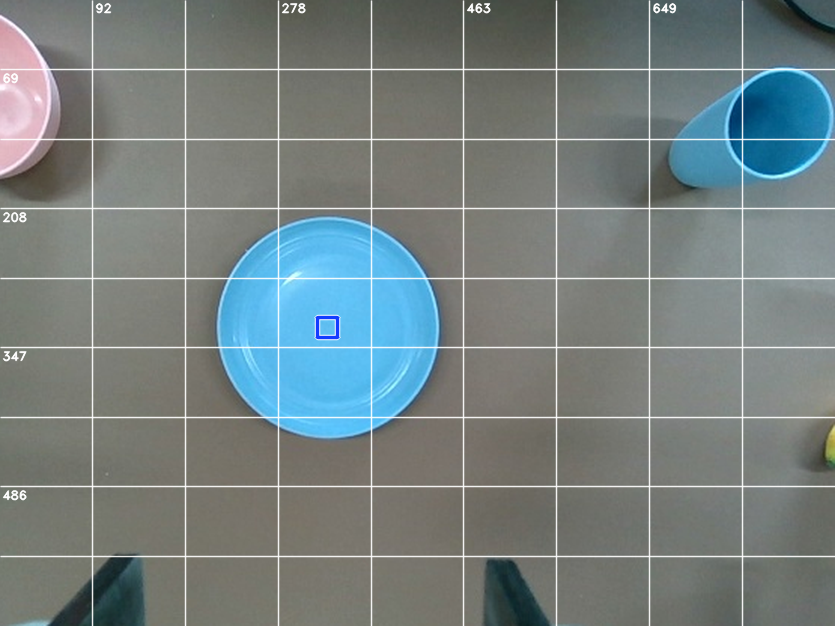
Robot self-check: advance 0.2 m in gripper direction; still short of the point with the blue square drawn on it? yes
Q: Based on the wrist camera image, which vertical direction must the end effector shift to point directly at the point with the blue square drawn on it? up
